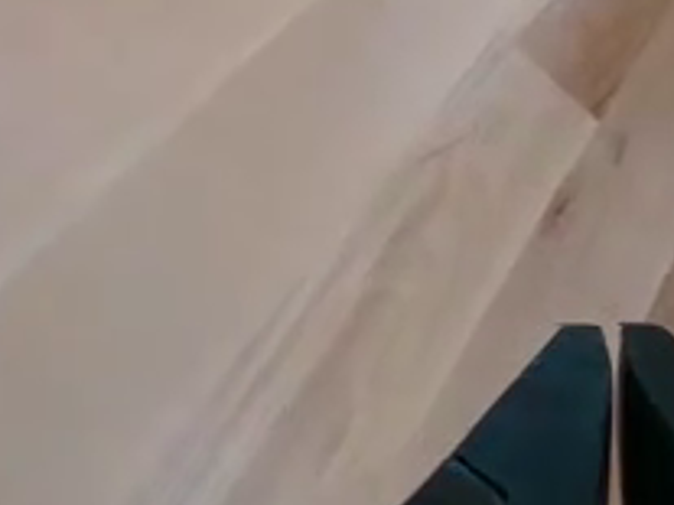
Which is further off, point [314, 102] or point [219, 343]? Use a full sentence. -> Ranking point [314, 102] and point [219, 343] by depth, the farther comes out as point [314, 102].
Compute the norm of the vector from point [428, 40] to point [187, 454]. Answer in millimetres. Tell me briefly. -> Straight-line distance, point [428, 40] to point [187, 454]: 146 mm.
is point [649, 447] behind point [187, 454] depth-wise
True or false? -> False
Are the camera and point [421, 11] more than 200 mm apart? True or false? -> True
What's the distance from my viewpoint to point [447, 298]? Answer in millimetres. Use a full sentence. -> From the viewpoint of this photo, point [447, 298] is 279 mm away.
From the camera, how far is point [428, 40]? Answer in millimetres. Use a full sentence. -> The depth of point [428, 40] is 316 mm.
